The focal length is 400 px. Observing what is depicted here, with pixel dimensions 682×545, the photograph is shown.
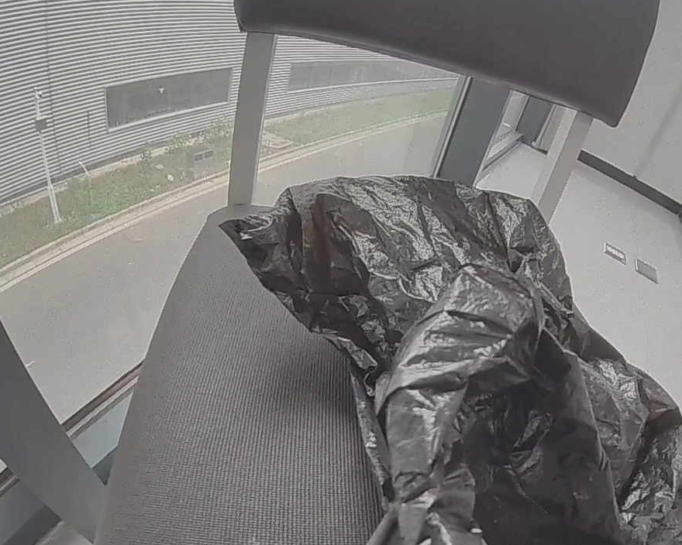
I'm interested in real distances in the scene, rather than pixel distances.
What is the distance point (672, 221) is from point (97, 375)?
2829 millimetres

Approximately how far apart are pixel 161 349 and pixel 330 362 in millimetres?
112

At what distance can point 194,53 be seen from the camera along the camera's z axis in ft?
1.627

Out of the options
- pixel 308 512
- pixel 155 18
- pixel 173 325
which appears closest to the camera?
pixel 308 512

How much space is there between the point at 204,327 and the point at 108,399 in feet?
1.513

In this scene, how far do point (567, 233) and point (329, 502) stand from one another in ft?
5.398

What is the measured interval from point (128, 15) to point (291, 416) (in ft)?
1.496

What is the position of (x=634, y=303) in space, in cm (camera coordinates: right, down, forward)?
(103.4, 9.7, 118.6)

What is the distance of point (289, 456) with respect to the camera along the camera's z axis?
210 millimetres

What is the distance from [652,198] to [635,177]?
0.603ft

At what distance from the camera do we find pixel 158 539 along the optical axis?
0.162m

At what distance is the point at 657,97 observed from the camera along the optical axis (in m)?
1.871

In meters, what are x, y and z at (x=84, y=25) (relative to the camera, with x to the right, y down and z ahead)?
(-0.275, -0.257, 0.358)

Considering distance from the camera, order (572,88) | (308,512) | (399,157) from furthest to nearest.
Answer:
(399,157), (572,88), (308,512)

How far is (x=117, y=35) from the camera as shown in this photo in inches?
15.56

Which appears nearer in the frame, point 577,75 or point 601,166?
point 577,75

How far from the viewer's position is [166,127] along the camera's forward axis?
0.524m

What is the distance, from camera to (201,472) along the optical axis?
0.633ft

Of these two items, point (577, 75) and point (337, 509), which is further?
point (577, 75)

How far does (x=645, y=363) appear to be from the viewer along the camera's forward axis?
93.8 centimetres

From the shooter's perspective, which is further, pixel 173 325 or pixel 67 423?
pixel 67 423

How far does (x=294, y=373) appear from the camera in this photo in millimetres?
257

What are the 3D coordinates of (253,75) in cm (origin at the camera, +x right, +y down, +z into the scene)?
(-8.5, -18.1, 35.7)
